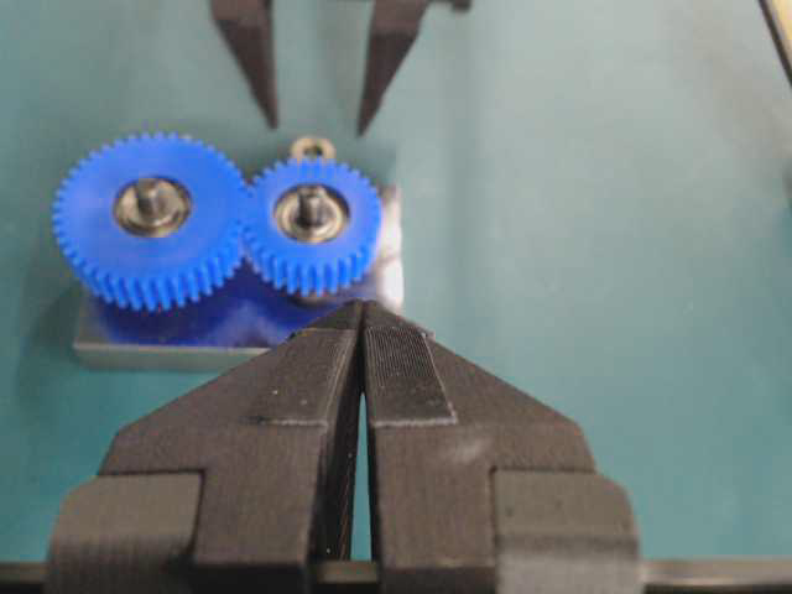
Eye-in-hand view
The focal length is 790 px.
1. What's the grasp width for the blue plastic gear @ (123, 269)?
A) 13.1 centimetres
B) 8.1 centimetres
B) 8.1 centimetres
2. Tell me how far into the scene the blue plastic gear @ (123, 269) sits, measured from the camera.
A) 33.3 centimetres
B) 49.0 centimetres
A) 33.3 centimetres
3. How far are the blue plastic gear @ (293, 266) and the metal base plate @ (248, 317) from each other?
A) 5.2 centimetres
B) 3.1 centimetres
A) 5.2 centimetres
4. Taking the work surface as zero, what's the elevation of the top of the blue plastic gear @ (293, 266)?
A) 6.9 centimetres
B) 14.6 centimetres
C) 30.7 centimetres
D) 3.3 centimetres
A) 6.9 centimetres
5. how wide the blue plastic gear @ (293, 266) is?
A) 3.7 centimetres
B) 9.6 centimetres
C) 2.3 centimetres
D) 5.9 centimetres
D) 5.9 centimetres
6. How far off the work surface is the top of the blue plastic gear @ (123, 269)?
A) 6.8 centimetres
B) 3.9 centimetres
A) 6.8 centimetres
